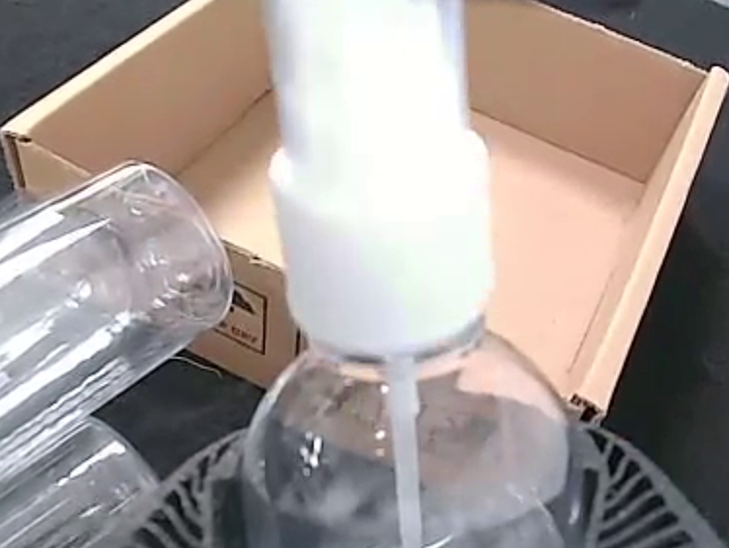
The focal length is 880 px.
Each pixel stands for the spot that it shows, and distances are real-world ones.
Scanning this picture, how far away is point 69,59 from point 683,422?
0.812ft

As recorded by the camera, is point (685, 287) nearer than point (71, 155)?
No

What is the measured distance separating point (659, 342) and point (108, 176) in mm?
177

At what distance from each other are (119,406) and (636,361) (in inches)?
6.06

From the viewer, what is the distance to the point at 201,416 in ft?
0.783

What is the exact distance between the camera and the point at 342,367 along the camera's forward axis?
0.325ft

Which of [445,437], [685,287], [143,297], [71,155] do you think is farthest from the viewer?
[685,287]

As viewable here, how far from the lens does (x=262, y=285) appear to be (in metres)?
0.225

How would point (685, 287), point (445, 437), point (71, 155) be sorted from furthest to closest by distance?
point (685, 287)
point (71, 155)
point (445, 437)

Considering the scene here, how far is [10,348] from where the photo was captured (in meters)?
0.177

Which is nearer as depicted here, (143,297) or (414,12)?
(414,12)

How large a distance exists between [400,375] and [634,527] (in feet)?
0.108

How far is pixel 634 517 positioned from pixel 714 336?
0.199 metres

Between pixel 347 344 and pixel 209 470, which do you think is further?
pixel 209 470

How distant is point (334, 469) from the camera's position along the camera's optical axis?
3.99 inches

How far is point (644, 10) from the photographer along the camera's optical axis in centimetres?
43.5

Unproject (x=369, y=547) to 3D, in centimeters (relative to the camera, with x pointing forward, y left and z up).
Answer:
(10.3, -0.1, -3.2)

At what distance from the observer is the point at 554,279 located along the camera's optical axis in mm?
297

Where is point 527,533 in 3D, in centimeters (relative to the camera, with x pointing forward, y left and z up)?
(10.5, -2.0, -3.1)

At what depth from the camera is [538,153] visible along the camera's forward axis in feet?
1.135

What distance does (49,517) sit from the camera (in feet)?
0.618

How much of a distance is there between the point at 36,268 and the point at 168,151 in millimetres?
119

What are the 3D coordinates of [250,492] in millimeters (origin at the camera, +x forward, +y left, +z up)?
(111, 14, -27)
